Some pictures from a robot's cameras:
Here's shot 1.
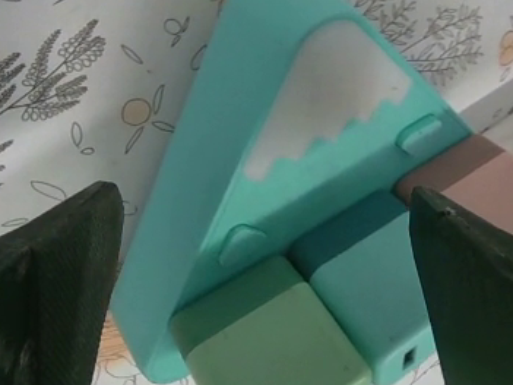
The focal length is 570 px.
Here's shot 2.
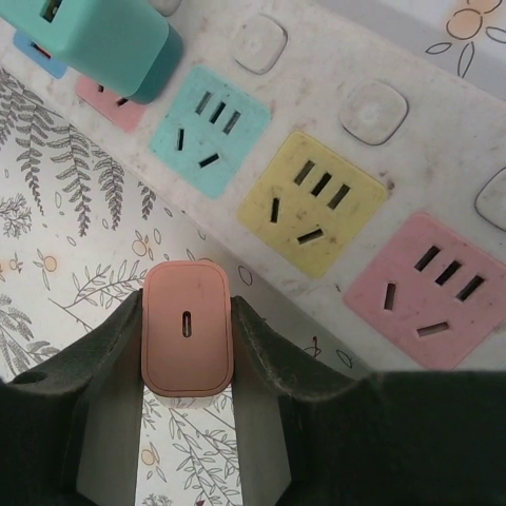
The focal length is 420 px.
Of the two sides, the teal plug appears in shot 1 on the right.
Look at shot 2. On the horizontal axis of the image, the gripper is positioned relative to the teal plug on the right.
